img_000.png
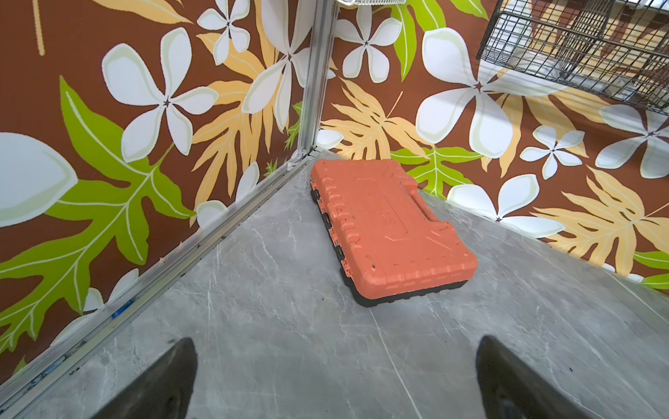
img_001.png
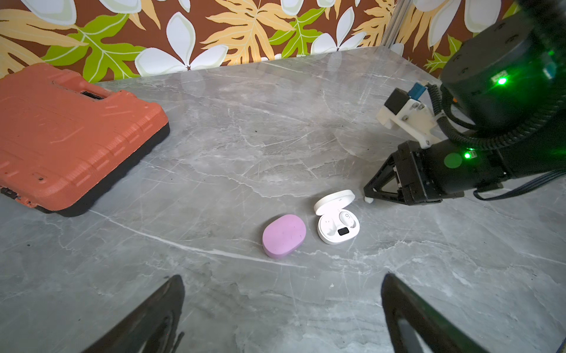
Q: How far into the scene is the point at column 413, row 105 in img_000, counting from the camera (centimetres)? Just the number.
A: 58.0
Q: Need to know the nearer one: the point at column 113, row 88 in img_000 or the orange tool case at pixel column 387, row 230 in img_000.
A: point at column 113, row 88 in img_000
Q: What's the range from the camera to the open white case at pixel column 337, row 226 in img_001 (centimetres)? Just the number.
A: 27.1
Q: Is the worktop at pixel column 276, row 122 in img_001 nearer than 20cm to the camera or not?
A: no
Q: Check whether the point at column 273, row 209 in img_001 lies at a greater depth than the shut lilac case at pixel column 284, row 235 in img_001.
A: yes
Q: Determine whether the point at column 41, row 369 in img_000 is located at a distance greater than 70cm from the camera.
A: no
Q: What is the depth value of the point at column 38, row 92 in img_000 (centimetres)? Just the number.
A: 21.4
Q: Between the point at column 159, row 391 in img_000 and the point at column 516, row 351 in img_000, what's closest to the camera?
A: point at column 159, row 391 in img_000
